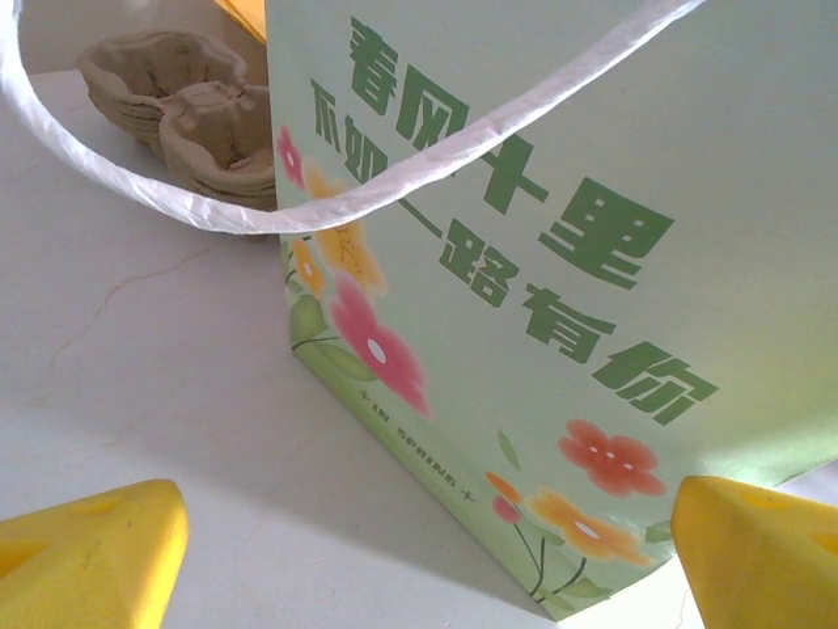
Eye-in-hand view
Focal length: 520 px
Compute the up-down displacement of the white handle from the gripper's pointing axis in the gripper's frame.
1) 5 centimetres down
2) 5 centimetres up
2
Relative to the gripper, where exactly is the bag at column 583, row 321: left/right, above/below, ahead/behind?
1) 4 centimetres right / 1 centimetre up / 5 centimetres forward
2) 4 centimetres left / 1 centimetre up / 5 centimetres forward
1
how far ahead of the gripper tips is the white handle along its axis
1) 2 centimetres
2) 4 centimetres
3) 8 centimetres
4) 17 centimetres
2
